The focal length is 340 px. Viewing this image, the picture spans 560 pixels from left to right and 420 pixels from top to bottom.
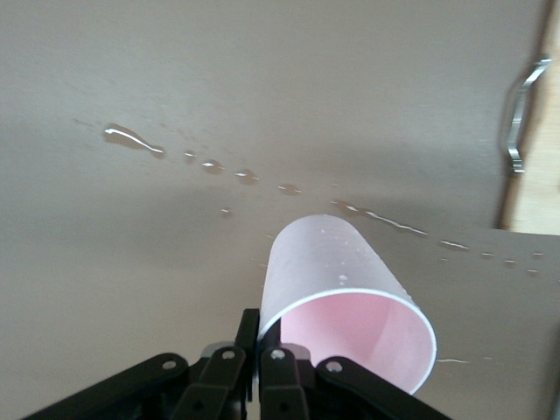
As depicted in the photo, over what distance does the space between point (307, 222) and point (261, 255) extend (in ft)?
0.63

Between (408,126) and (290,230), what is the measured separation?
8.71 inches

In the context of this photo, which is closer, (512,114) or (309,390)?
(309,390)

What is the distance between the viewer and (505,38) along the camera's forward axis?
12.97 inches

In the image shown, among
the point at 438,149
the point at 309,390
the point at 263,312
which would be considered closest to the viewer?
the point at 309,390

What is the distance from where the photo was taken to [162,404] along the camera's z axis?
108mm

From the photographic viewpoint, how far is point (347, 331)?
0.18 meters

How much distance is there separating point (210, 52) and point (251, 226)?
0.18 metres

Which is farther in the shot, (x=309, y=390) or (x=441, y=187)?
(x=441, y=187)

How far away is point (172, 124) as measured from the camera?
341 millimetres

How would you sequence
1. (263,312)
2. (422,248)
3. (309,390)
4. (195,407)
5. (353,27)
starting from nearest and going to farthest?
(195,407) → (309,390) → (263,312) → (353,27) → (422,248)

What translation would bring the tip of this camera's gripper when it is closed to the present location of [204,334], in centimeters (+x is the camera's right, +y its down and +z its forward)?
(-8.1, 7.9, 23.1)

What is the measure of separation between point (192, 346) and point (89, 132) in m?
0.26

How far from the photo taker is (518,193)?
35.2 centimetres

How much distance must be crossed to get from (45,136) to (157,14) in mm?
165

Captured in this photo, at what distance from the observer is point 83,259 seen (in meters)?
0.37

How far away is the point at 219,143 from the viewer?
0.35 metres

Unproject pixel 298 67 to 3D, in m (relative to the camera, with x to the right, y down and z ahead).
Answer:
(0.016, -0.143, 0.332)

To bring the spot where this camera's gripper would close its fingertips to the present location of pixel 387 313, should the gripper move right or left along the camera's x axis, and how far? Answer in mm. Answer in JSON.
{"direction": "right", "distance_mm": 63}

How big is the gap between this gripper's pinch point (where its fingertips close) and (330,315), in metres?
0.05

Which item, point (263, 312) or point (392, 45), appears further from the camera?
point (392, 45)

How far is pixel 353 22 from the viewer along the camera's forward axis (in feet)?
1.06

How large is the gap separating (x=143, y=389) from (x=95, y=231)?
1.018ft

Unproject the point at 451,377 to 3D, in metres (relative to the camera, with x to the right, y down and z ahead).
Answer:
(0.209, 0.203, 0.417)

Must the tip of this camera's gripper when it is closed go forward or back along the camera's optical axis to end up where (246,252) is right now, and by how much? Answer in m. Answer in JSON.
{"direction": "forward", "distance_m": 0.209}

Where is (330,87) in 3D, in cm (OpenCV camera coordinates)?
(4.7, -12.6, 33.6)

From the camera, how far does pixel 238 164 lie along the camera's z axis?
35.1 cm
